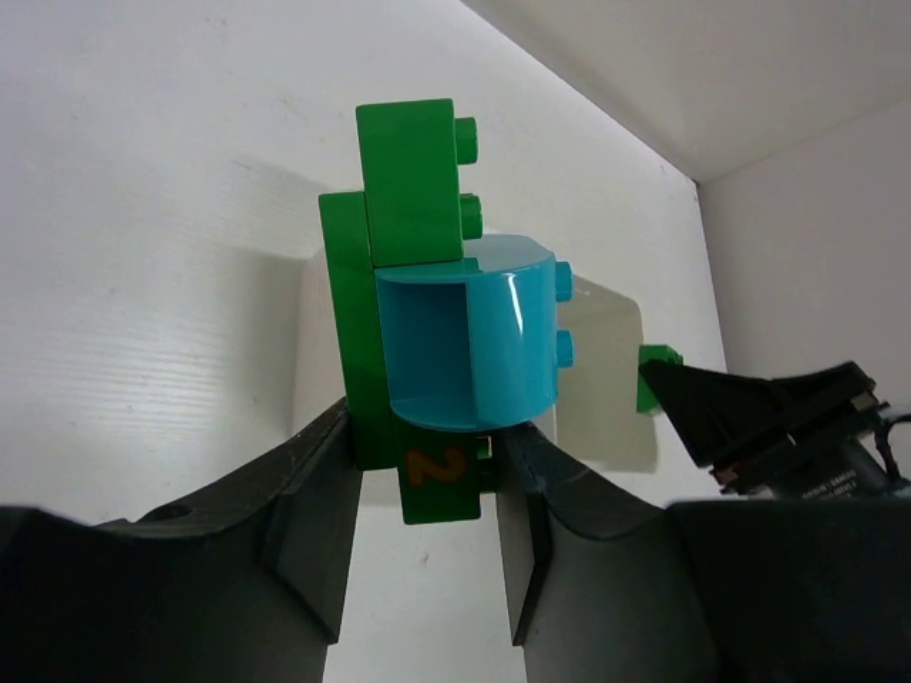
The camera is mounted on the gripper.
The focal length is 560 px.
The green lego @ (416, 143) is approximately 2 centimetres in width.
Along its longest axis, the green lego @ (416, 143) measures 3 centimetres.
The z-distance from the camera to the green lego @ (416, 143) is 11 centimetres.
